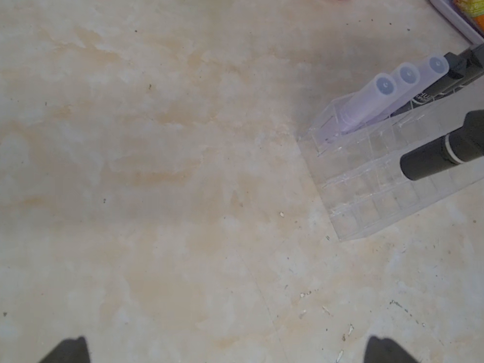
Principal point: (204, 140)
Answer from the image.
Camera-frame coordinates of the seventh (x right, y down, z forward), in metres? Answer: (0.137, -0.002, 0.208)
